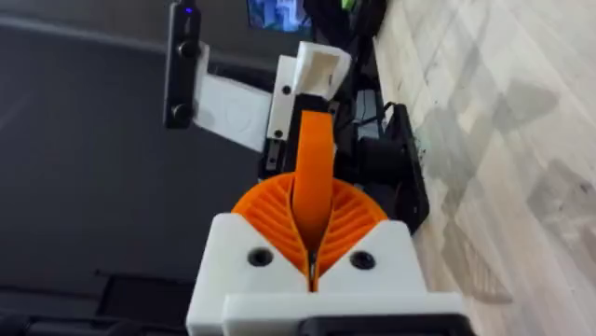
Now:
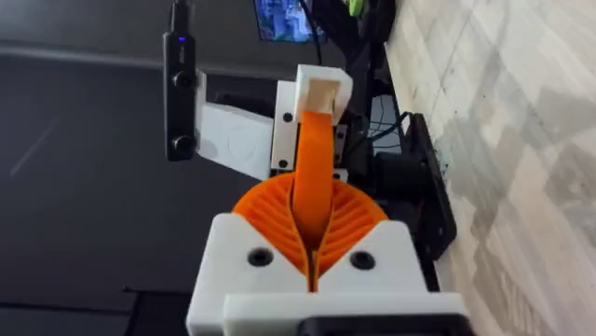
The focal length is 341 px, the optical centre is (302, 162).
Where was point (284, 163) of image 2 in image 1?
[279, 133]
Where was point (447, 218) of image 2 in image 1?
[421, 198]
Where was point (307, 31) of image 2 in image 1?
[297, 21]
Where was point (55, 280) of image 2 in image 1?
[21, 257]
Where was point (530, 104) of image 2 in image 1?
[501, 94]
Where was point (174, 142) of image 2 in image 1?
[173, 110]
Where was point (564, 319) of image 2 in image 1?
[515, 276]
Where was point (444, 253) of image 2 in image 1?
[417, 229]
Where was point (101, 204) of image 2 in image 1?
[74, 182]
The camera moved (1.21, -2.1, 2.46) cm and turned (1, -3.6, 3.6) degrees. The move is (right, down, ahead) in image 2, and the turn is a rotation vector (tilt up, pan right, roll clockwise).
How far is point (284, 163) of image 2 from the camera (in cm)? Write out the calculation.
Same point in image 1: (279, 133)
Lens distortion: small
Without the rotation = (279, 133) rotated by (-1, 3.6, -3.6) degrees = (299, 140)
Disparity in y = 140 − 163 = -23 px
Pixels from centre = 140 − 162 = -22 px
Depth = (focal length × move down − pixels from centre × move ahead) / disparity = (341 × (-2.1) − (-22) × 2.46) / (-23) = (-716.1 − (-54.12)) / (-23) = -661.98 / (-23) = 28.8 cm
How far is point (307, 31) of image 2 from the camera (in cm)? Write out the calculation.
Same point in image 1: (297, 21)
Lens distortion: small
Without the rotation = (297, 21) rotated by (-1, 3.6, -3.6) degrees = (310, 28)
Disparity in x = 310 − 307 = 3 px, too small to triangulate
Estimated depth ≈ 157.7 cm
